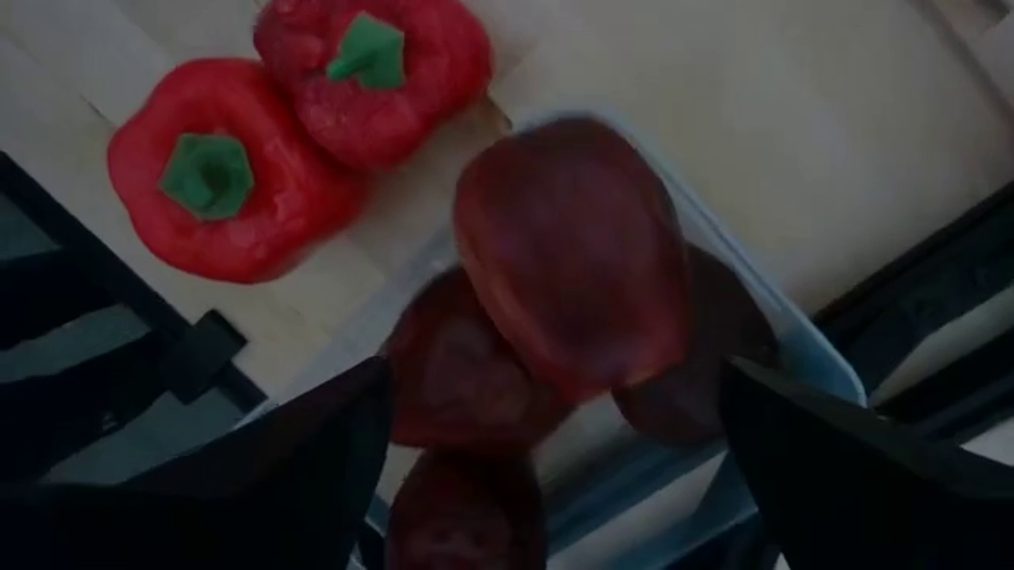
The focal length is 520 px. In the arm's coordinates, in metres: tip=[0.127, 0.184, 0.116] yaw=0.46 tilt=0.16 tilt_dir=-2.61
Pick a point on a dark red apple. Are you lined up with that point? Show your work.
Dark red apple: at (571, 254)
Spot straight below the gripper: (569, 320)
Error right in the picture: about -0.001 m
Error up in the picture: about 0.018 m
Picture right, in the arm's axes = (cos(yaw), sin(yaw)) = (cos(0.46), sin(0.46)) = (0.896, 0.444)
Picture up, in the arm's axes = (-sin(yaw), cos(yaw)) = (-0.444, 0.896)
Move = error right * picture right + error up * picture up = -0.001 * (0.896, 0.444) + 0.018 * (-0.444, 0.896) = (-0.009, 0.016) m
Goal = tip + move = (0.127, 0.184) + (-0.009, 0.016) = (0.118, 0.200) m
Length of the move = sqrt((-0.009)^2 + 0.016^2) = 0.018 m
Lined up (within 0.02 m)? 0.018 < 0.02, so yes
